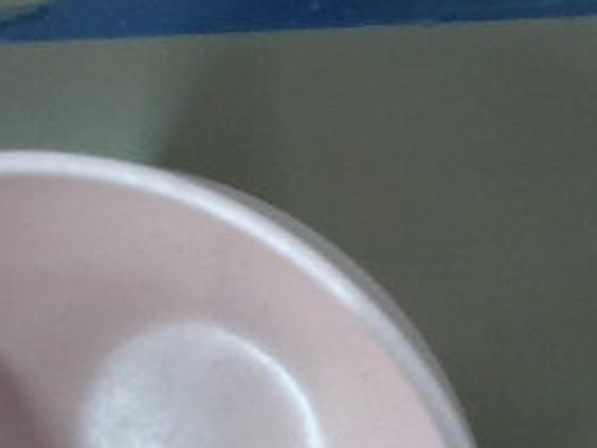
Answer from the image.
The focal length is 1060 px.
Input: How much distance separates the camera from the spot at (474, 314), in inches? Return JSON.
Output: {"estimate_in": 8.1}
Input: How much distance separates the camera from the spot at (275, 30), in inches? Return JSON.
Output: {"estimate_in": 8.1}
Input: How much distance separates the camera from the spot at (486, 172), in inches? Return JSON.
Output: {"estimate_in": 7.9}
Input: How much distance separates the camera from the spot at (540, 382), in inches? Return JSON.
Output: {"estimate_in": 8.0}
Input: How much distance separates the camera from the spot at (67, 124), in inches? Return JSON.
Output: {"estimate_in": 8.8}
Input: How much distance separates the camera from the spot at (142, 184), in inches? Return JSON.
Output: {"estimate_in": 6.5}
